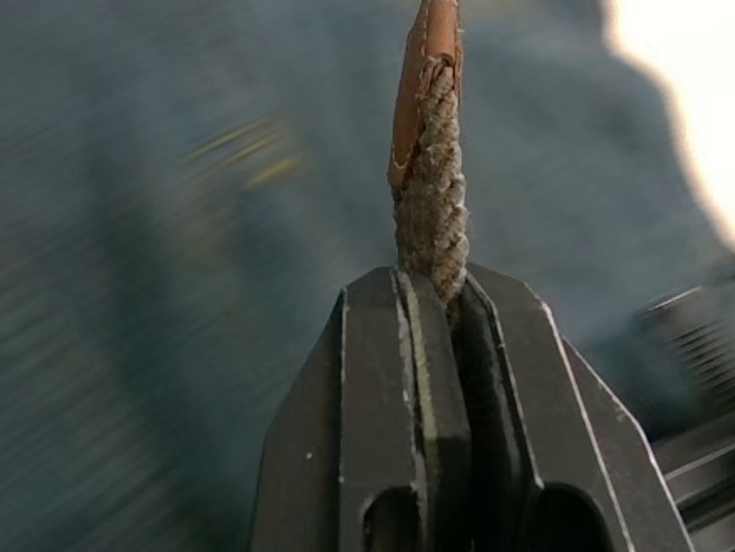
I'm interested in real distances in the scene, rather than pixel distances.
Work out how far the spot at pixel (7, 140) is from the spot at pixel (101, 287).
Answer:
It comes to 1.9 in.
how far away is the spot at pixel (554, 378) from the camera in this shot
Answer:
Depth: 2.6 in.
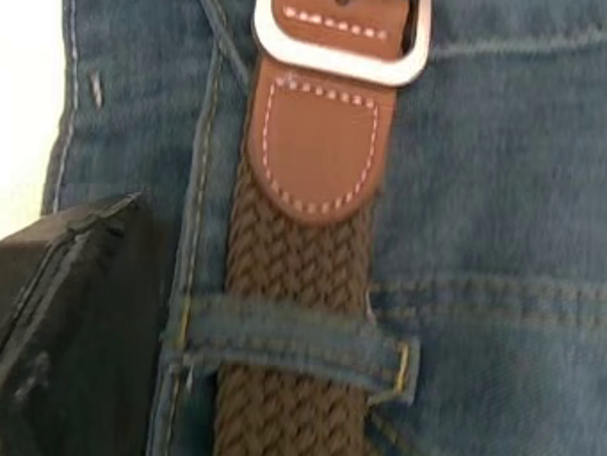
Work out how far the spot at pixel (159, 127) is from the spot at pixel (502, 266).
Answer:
It comes to 2.9 in.
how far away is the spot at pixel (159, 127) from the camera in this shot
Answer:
Depth: 5.3 in.
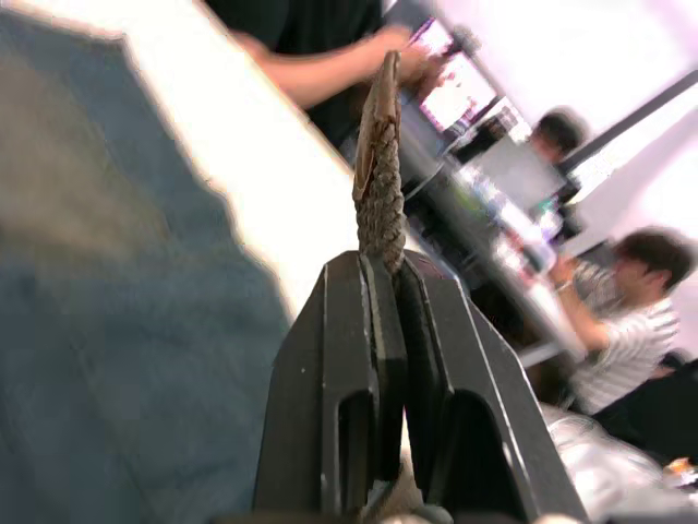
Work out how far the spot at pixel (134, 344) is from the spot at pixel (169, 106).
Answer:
It comes to 11.0 in.
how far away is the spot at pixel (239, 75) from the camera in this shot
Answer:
Depth: 23.3 in.
